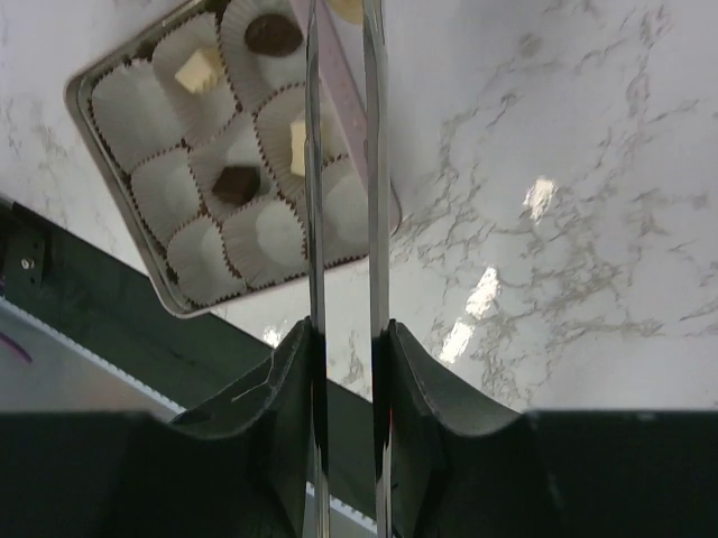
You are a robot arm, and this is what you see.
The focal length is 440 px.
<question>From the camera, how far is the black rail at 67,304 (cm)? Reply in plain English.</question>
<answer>The black rail at 67,304 sits 43 cm from the camera.</answer>
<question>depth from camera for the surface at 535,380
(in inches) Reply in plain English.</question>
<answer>The surface at 535,380 appears at a camera distance of 12 in.</answer>
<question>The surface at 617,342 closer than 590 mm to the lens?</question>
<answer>yes</answer>
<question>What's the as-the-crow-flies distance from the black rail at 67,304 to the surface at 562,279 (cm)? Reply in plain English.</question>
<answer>The 3D distance between the black rail at 67,304 and the surface at 562,279 comes to 45 cm.</answer>
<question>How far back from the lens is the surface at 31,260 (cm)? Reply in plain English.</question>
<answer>The distance between the lens and the surface at 31,260 is 42 cm.</answer>
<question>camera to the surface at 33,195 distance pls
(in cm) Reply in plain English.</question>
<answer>The camera is separated from the surface at 33,195 by 41 cm.</answer>
